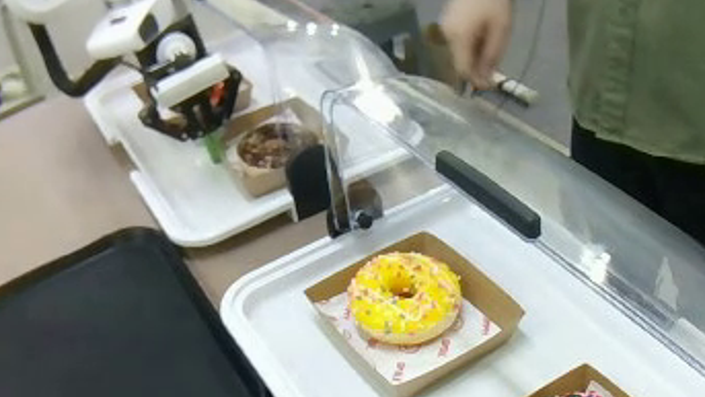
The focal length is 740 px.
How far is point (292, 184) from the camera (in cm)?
72.3
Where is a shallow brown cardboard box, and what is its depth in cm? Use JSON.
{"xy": [479, 289], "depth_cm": 62.4}
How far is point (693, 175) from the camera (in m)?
0.802
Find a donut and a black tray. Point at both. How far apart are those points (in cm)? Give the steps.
Donut: at (401, 293), depth ≈ 62.5 cm
Black tray: at (101, 385), depth ≈ 61.6 cm
Difference in the image plane ≈ 27.6 cm
Depth difference = 62.5 - 61.6 = 0.9 cm
Distance = √(difference in the image plane² + depth difference²) = √(27.6² + 0.9²) = 27.6 cm
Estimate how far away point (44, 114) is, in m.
1.025
